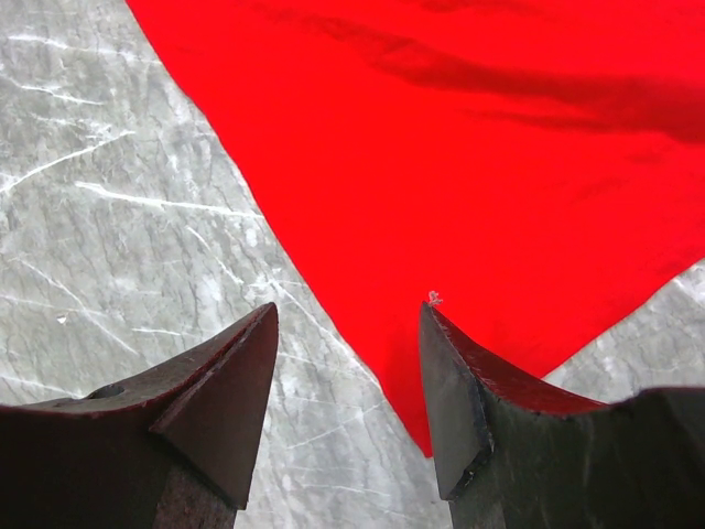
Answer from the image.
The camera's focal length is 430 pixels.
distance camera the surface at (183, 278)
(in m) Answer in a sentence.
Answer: In this image, the depth of the surface at (183, 278) is roughly 0.251m.
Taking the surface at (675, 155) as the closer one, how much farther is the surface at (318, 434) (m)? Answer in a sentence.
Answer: Along the viewing axis, the surface at (318, 434) lies beyond the surface at (675, 155) by 0.036m.
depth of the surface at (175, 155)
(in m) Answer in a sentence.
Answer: The estimated depth of the surface at (175, 155) from the camera is 0.247m.
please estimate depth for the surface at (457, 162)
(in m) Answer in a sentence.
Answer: The range from the camera to the surface at (457, 162) is 0.224m.
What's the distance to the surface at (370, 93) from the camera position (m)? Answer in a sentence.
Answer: The depth of the surface at (370, 93) is 0.228m.
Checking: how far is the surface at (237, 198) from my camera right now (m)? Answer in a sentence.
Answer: The image puts the surface at (237, 198) at a depth of 0.243m.
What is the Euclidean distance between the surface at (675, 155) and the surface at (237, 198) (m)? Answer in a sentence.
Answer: The Euclidean distance from the surface at (675, 155) to the surface at (237, 198) measures 0.225m.
